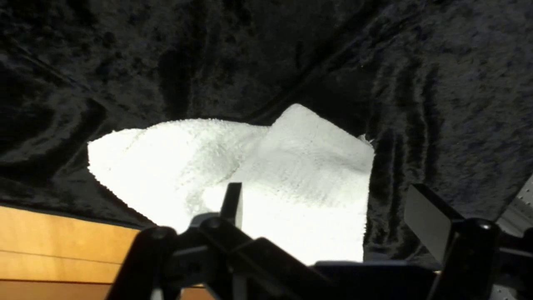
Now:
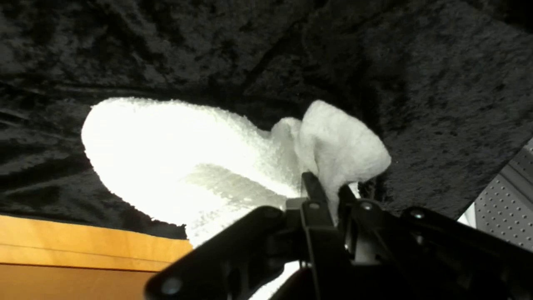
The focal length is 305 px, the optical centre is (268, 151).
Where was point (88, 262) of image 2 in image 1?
[101, 275]
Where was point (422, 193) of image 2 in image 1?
[472, 183]
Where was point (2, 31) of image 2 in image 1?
out of view
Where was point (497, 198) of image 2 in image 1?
hidden
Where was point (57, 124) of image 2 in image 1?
[124, 91]
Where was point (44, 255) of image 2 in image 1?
[49, 266]
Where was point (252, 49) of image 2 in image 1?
[343, 18]
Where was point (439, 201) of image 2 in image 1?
[486, 192]
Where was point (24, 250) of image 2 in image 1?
[27, 259]
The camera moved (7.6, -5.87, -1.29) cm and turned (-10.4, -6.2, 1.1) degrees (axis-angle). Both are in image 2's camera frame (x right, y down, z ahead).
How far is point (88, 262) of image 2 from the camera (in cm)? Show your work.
Same point in image 1: (101, 275)
Lens distortion: small
With the camera's turn undone = (101, 275) rotated by (10.4, 6.2, -1.1) degrees = (151, 212)
Parallax in x = 151 - 88 = 63 px
Pixels from centre = 151 - 268 = -117 px
Depth = (focal length · move right - pixels from centre · move ahead) / parallax = (305 · 7.6 - (-117) · (-1.29)) / 63 = (2318 - 150.93) / 63 = 2167.07 / 63 = 34.4 cm
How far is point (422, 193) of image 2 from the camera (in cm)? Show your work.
Same point in image 1: (472, 183)
Lens distortion: small
With the camera's turn undone = (472, 183) rotated by (10.4, 6.2, -1.1) degrees = (523, 123)
Parallax in x = 523 - 422 = 101 px
Pixels from centre = 523 - 268 = 255 px
Depth = (focal length · move right - pixels from centre · move ahead) / parallax = (305 · 7.6 - 255 · (-1.29)) / 101 = (2318 - (-328.95)) / 101 = 2646.95 / 101 = 26.2 cm
